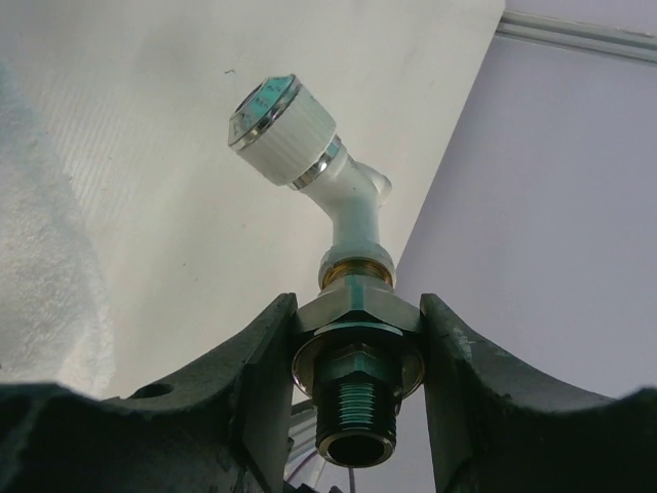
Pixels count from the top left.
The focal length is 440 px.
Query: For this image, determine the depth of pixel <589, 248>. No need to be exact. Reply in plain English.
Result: Looking through the camera, pixel <589, 248> is about 67 cm away.
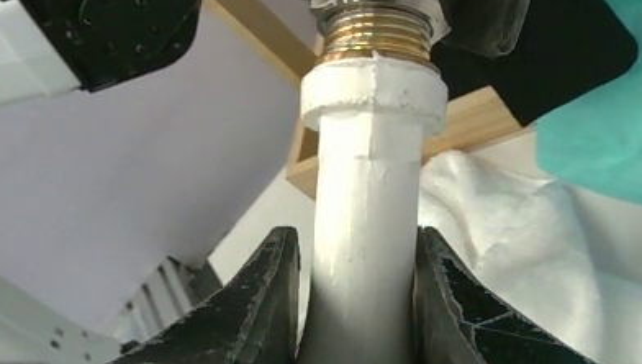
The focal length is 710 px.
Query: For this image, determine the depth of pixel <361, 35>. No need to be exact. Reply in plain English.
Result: Looking through the camera, pixel <361, 35> is about 12 cm away.
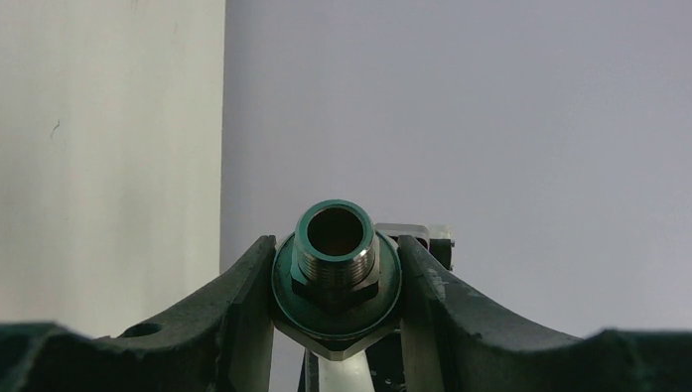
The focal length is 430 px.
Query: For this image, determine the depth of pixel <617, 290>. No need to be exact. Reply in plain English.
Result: Looking through the camera, pixel <617, 290> is about 69 cm away.
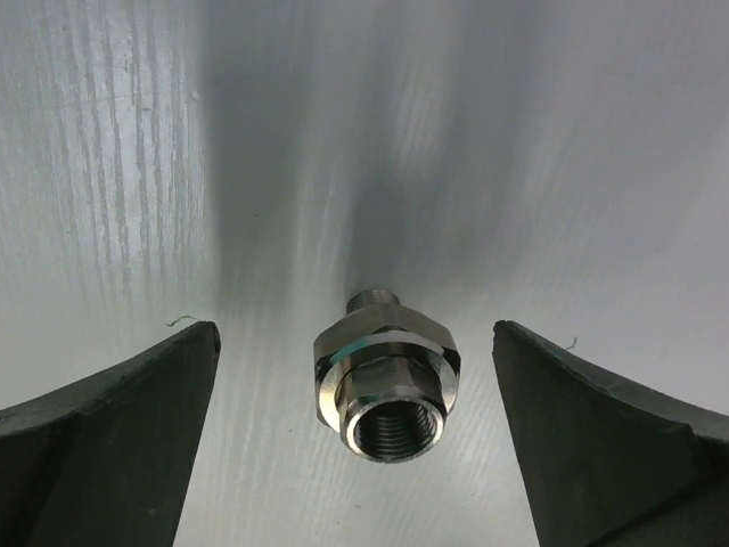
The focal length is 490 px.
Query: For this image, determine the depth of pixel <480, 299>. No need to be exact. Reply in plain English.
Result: Looking through the camera, pixel <480, 299> is about 17 cm away.
